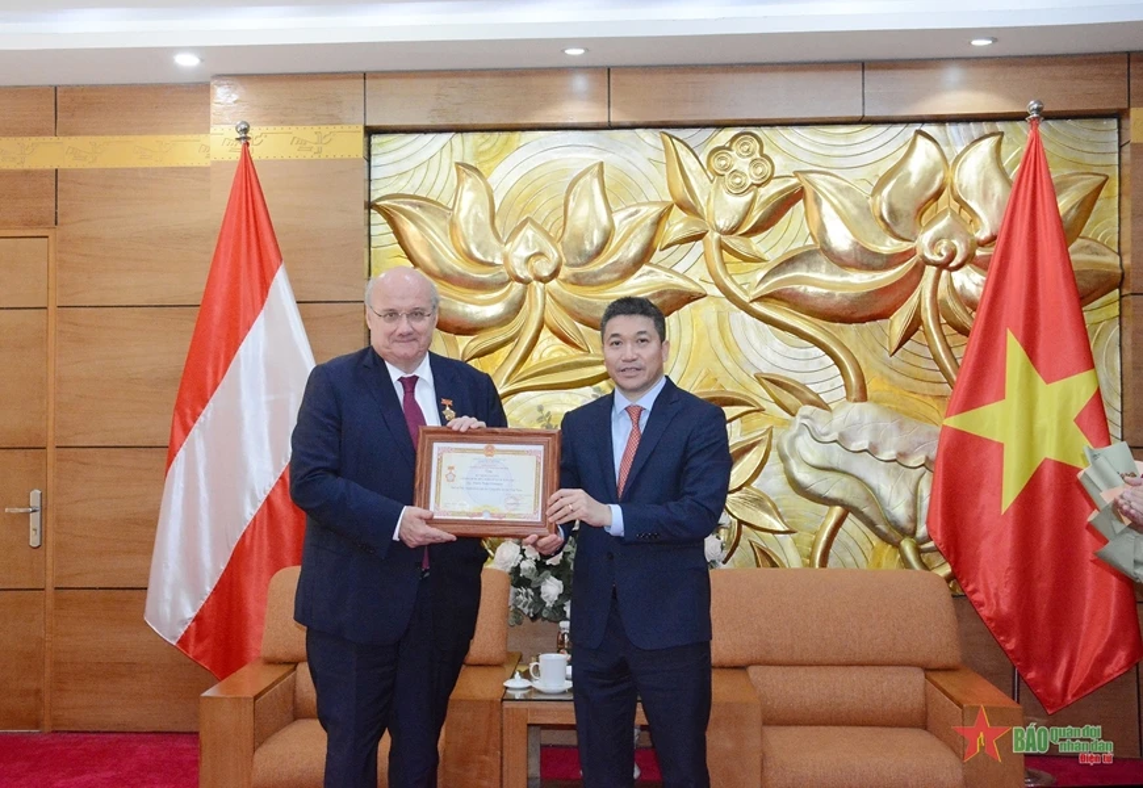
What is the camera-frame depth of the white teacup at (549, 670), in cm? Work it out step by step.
Opposite edges: (549, 652), (549, 692)
Real size parallel to the image plane: about 12.7 cm
Size in the image = 692 - 652 = 40 px
Focal length: about 1110 px
Distance from the camera = focal length * real size / size in the image = 1110 * 12.7 / 40 = 352.4 cm
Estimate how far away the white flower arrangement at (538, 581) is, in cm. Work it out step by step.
Opposite edges: (516, 539), (516, 625)
Real size parallel to the image plane: about 30.3 cm
Size in the image = 625 - 539 = 86 px
Distance from the camera = focal length * real size / size in the image = 1110 * 30.3 / 86 = 391.1 cm
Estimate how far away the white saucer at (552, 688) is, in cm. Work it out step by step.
Opposite edges: (532, 687), (572, 688)
Real size parallel to the image plane: about 12.6 cm
Size in the image = sqrt((572 - 532)^2 + (688 - 687)^2) = 40 px
Distance from the camera = focal length * real size / size in the image = 1110 * 12.6 / 40 = 349.6 cm
